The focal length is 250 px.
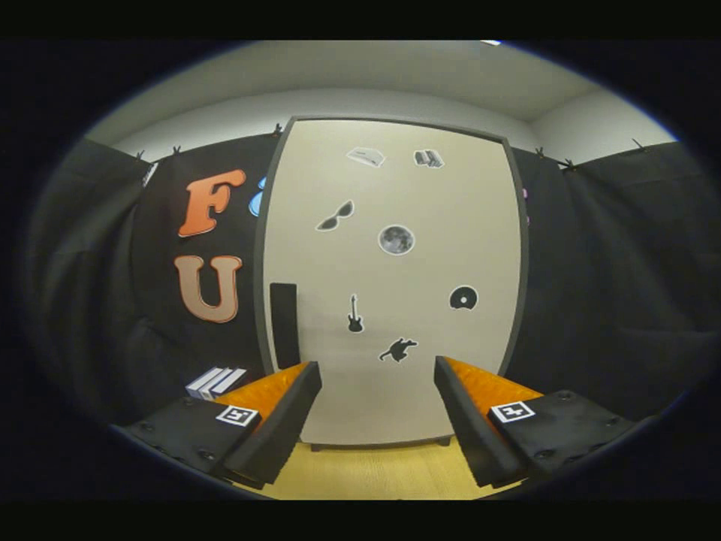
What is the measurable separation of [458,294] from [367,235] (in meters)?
0.18

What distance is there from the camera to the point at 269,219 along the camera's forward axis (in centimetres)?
36.2

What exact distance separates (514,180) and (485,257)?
187 mm

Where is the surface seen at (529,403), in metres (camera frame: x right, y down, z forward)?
(0.067, 0.061, 0.067)

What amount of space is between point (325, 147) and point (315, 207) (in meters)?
0.13

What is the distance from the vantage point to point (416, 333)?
1.212 ft

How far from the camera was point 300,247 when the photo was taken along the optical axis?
1.183 feet

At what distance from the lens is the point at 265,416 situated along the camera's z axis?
79 mm

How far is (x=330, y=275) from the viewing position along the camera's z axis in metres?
0.36

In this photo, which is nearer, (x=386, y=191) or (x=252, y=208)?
(x=386, y=191)

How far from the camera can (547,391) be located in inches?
34.19

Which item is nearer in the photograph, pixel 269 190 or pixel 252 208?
pixel 269 190

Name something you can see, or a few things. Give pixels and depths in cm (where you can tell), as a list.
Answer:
- dark vertical handle [285, 324]: 35.8 cm
- tall cream cabinet [390, 286]: 36.3 cm
- yellow floor [372, 469]

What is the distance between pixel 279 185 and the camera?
1.190 ft

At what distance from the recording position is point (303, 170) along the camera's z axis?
36.2cm

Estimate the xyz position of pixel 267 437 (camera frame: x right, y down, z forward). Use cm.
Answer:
(-3.5, 6.8, 6.4)

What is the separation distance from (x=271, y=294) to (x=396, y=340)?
0.21 metres
